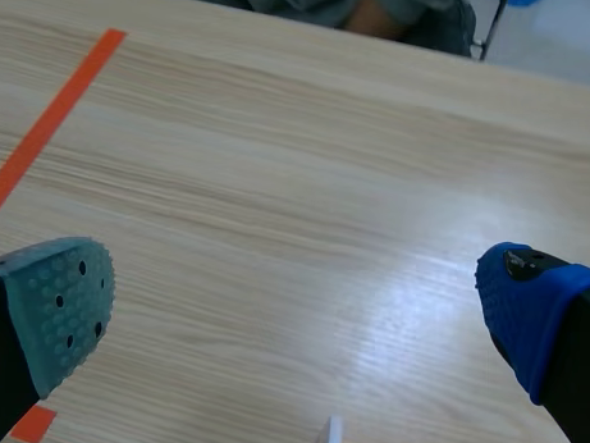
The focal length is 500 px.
**Question:** Compare the depth of the surface at x=511, y=423 and the surface at x=444, y=224; which is closer to the camera?
**Answer:** The surface at x=511, y=423.

**Question:** Please tell me the depth of the surface at x=422, y=332 as seen from the camera. Answer in cm.
**Answer:** 32.7 centimeters.

**Question:** Calculate the distance from the surface at x=220, y=355 to the surface at x=588, y=26. Answer in cm.
**Answer:** 170.1 centimeters.

**Question:** What's the distance from my viewpoint to the surface at x=220, y=355, in cm?
**Answer:** 32.4 centimeters.

**Question:** is the camera less than 70 centimeters away from the surface at x=588, y=26
**Answer:** Nope.

**Question:** what depth is the surface at x=86, y=155 at
Answer in cm.
**Answer:** 41.0 centimeters.

